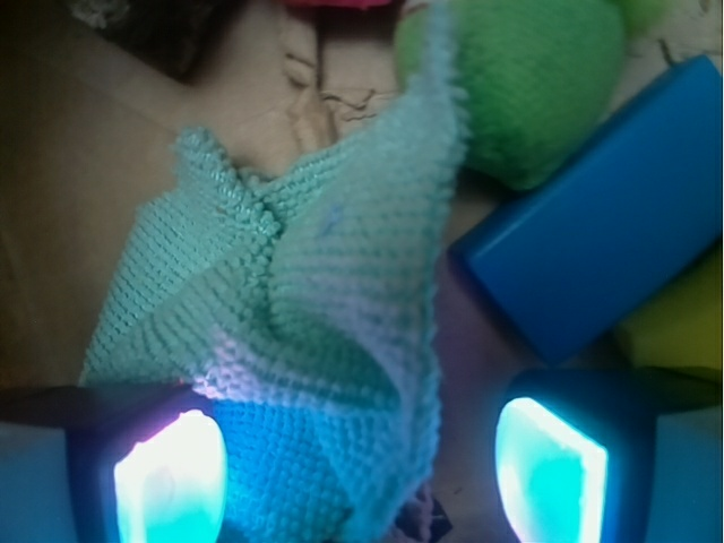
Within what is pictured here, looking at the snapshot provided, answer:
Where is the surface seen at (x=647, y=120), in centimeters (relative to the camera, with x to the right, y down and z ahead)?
(4.6, -2.4, 5.2)

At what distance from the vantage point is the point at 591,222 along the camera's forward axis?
0.056 meters

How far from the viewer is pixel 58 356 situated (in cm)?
7.4

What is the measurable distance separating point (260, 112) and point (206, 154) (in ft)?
0.040

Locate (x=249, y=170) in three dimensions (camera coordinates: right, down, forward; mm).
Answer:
(-17, -19, 67)

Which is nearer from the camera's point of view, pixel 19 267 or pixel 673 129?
pixel 673 129

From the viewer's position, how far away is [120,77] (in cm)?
6.7

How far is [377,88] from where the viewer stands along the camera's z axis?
63 millimetres

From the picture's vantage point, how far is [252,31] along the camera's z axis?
2.49 inches

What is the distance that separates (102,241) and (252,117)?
0.038m

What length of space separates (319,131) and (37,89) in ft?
0.191

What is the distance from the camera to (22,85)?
0.068 m

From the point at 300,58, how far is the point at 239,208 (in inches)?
1.08

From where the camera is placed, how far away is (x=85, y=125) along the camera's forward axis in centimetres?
6.8

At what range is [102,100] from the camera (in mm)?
68

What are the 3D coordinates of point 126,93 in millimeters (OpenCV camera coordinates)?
(-41, -35, 67)

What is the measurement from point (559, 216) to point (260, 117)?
0.172ft

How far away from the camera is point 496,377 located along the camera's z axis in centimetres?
7.4

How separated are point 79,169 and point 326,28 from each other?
0.054 meters
